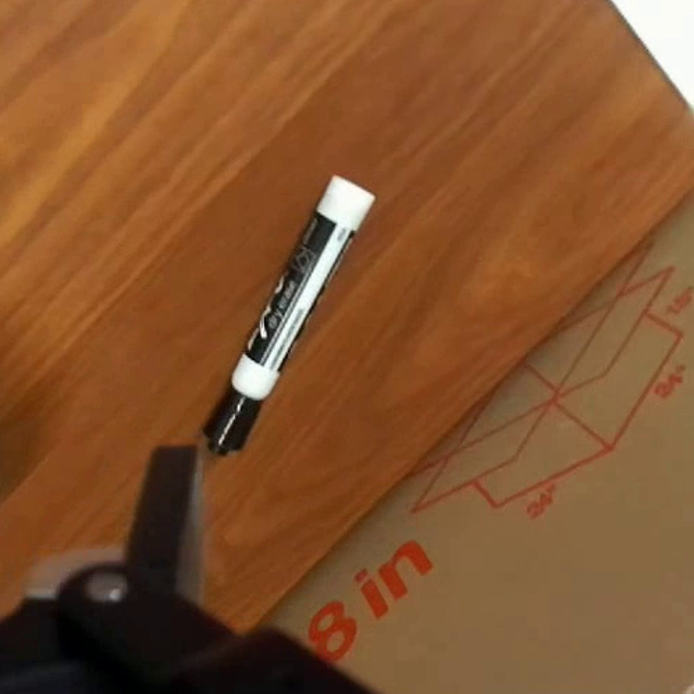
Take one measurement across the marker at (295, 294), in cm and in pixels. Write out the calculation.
True size ≈ 12.2 cm
Edges: (212, 452), (355, 184)
Size in pixels = √((355 − 212)² + (452 − 184)²) = 304 px
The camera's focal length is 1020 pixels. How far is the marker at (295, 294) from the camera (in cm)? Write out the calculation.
Distance = focal length × true size ÷ size in pixels = 1020 × 12.2 ÷ 304 = 40.9 cm
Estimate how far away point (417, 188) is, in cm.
40.5
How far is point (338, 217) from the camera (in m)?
0.39
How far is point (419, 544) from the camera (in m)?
0.42
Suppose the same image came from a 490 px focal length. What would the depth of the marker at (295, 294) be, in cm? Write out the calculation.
Distance = focal length × true size ÷ size in pixels = 490 × 12.2 ÷ 304 = 19.7 cm
